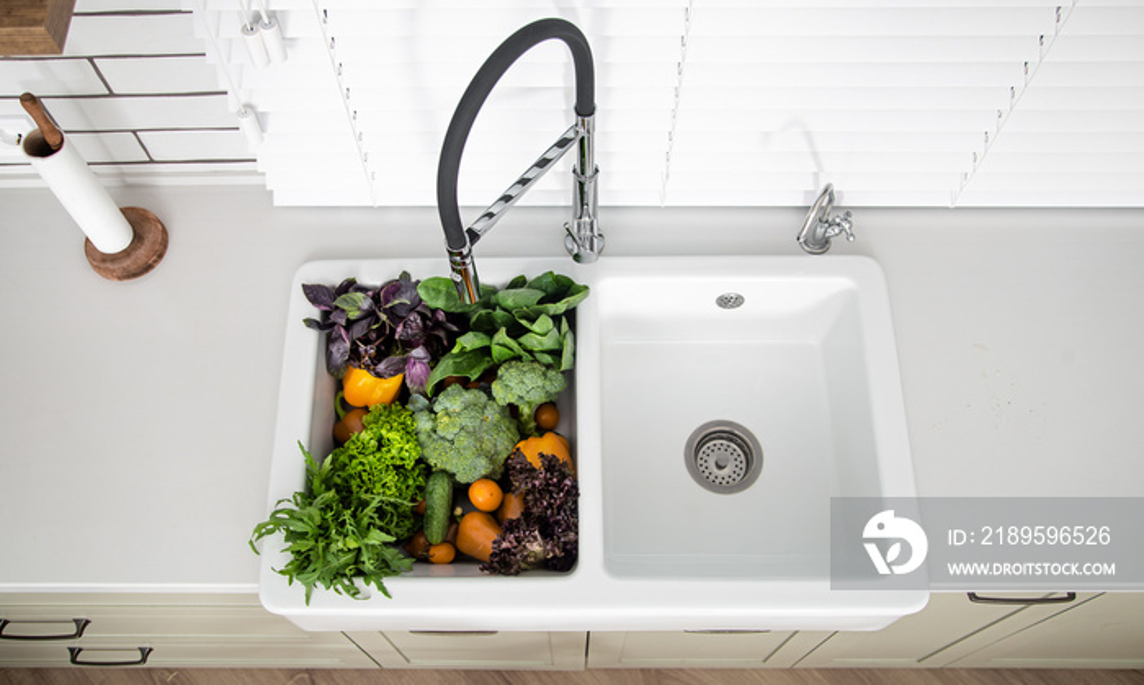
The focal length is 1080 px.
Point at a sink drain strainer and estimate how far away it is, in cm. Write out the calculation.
Location: (723, 456)
Endpoints: (687, 442), (759, 471)
Size in the image = √((759 - 687)² + (471 - 442)²) = 78 px
Actual size ≈ 10.6 cm
Distance from the camera = focal length · actual size / size in the image = 1080 · 10.6 / 78 = 146.8 cm
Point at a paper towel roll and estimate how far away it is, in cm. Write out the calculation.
Location: (80, 193)
Endpoints: (30, 133), (125, 249)
Size in the image = √((125 - 30)² + (249 - 133)²) = 150 px
Actual size ≈ 18.4 cm
Distance from the camera = focal length · actual size / size in the image = 1080 · 18.4 / 150 = 132.5 cm
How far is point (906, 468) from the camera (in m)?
1.30
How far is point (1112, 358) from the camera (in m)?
1.39
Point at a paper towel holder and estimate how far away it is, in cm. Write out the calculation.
Location: (136, 218)
Endpoints: (22, 97), (149, 270)
Size in the image = √((149 - 22)² + (270 - 97)²) = 215 px
Actual size ≈ 28.3 cm
Distance from the camera = focal length · actual size / size in the image = 1080 · 28.3 / 215 = 142.2 cm
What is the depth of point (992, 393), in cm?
137.2
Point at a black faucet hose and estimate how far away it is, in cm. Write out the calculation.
Location: (482, 94)
Endpoints: (437, 210), (569, 22)
Size in the image = √((569 - 437)² + (210 - 22)²) = 230 px
Actual size ≈ 22.8 cm
Distance from the camera = focal length · actual size / size in the image = 1080 · 22.8 / 230 = 107.1 cm
